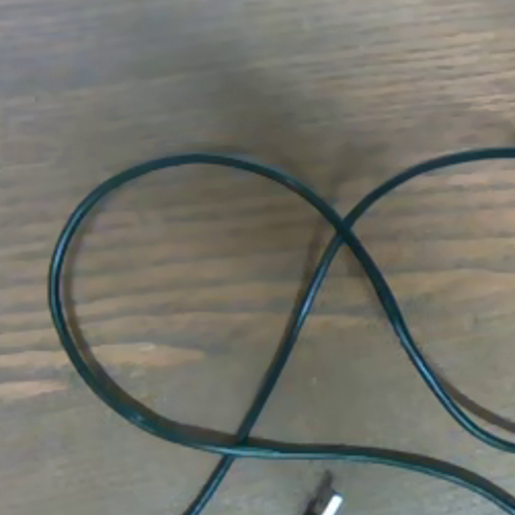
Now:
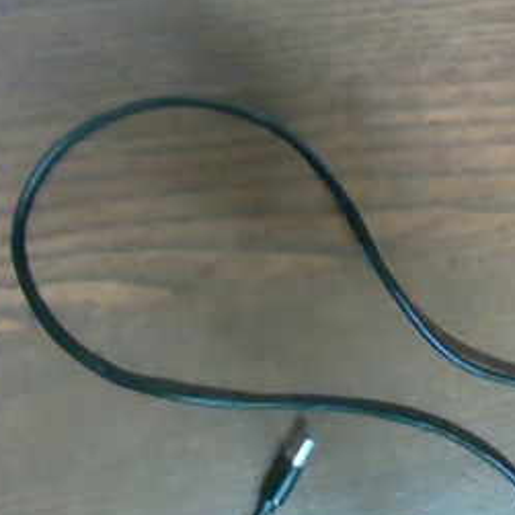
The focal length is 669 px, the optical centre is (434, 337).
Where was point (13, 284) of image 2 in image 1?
[55, 343]
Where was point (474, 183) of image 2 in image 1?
[496, 245]
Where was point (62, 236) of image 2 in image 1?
[104, 300]
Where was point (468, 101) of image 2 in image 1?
[490, 166]
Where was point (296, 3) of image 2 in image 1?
[325, 77]
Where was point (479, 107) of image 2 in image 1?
[500, 172]
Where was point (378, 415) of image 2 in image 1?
[405, 472]
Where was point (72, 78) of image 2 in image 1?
[116, 152]
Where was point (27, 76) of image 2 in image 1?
[74, 150]
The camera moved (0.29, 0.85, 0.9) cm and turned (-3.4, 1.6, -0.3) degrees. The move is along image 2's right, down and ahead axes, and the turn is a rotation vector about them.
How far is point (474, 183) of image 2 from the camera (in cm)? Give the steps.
Same point in image 1: (496, 245)
Lens distortion: small
Corrected for the turn = (496, 245) rotated by (3.4, -1.6, 0.3) degrees = (478, 205)
Disparity in y = 205 - 183 = 22 px
Pixels from centre = 205 - 337 = -132 px
Depth = (focal length × move down - pixels from centre × move ahead) / disparity = (669 × 0.85 - (-132) × 0.9) / 22 = (568.65 - (-118.8)) / 22 = 687.45 / 22 = 31.2 cm
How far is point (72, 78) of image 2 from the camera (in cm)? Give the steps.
Same point in image 1: (116, 152)
Lens distortion: small
Corrected for the turn = (116, 152) rotated by (3.4, -1.6, 0.3) degrees = (88, 104)
Disparity in y = 104 - 78 = 26 px
Pixels from centre = 104 - 337 = -233 px
Depth = (focal length × move down - pixels from centre × move ahead) / disparity = (669 × 0.85 - (-233) × 0.9) / 26 = (568.65 - (-209.7)) / 26 = 778.35 / 26 = 29.9 cm
